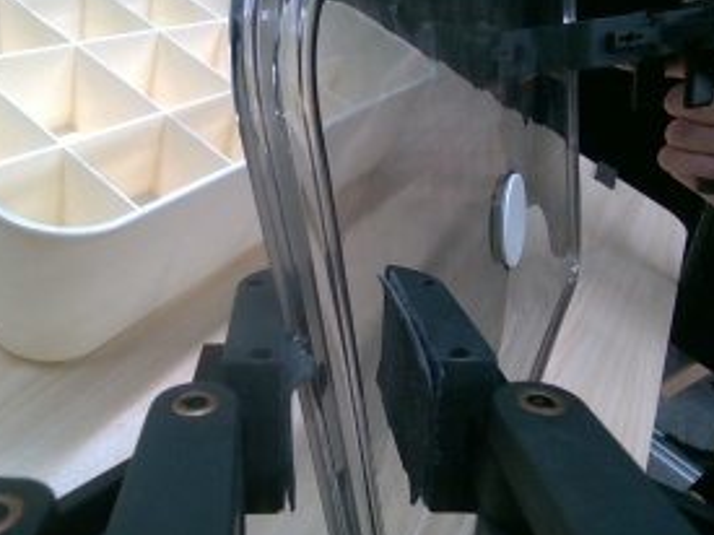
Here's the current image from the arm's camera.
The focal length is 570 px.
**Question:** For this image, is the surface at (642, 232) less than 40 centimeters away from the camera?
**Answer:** no

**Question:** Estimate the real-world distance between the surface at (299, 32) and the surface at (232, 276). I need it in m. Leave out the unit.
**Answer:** 0.207

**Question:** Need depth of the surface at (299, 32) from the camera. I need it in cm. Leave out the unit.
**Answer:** 7.4

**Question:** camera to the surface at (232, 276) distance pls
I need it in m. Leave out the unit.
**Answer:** 0.270

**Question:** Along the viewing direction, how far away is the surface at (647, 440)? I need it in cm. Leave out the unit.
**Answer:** 32.0

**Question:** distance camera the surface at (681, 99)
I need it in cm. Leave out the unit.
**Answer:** 35.2

